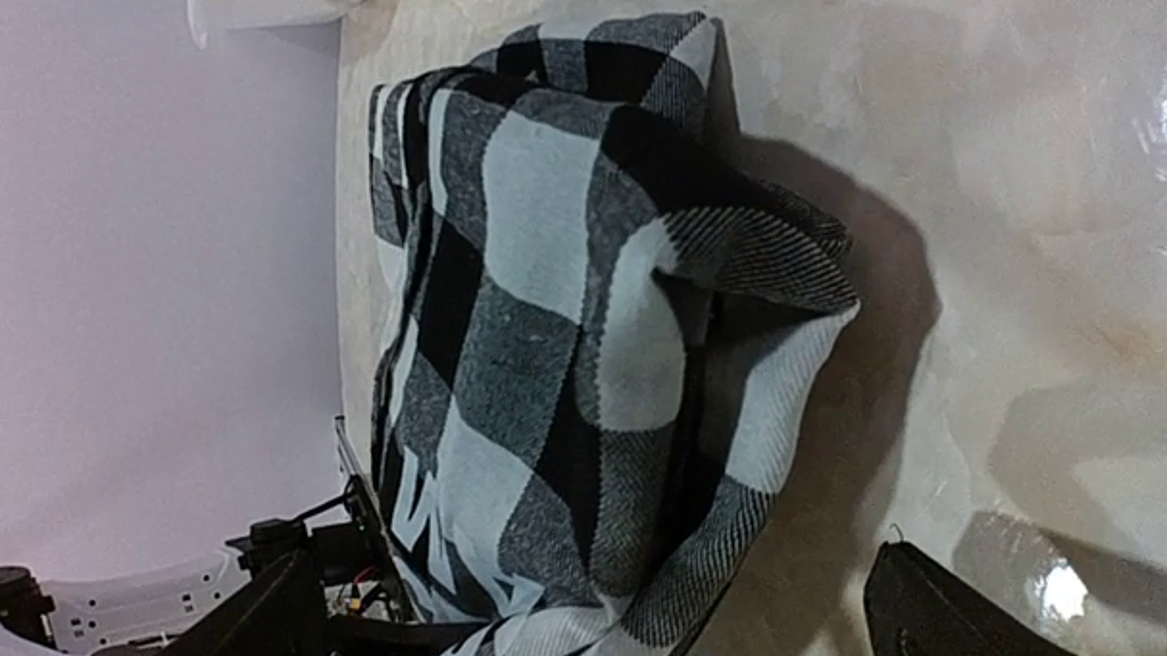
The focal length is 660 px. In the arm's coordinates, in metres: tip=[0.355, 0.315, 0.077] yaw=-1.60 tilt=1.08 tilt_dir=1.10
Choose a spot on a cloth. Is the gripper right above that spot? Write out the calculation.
Cloth: at (575, 510)
Going straight down, the gripper lands at: (700, 561)
Offset right in the image ≈ -0.026 m
Offset up in the image ≈ 0.002 m
Image right, in the arm's axes = (cos(yaw), sin(yaw)) = (cos(-1.60), sin(-1.60)) = (-0.029, -1.000)
Image up, in the arm's axes = (-sin(yaw), cos(yaw)) = (1.000, -0.029)
Move = offset right · image right + offset up · image up = -0.026 · (-0.029, -1.000) + 0.002 · (1.000, -0.029) = (0.003, 0.026) m
Target = tip + move = (0.355, 0.315) + (0.003, 0.026) = (0.358, 0.341) m
Distance to move = √(0.003² + 0.026²) = 0.026 m
Lined up (within 0.02 m)? 0.026 ≥ 0.02, so no
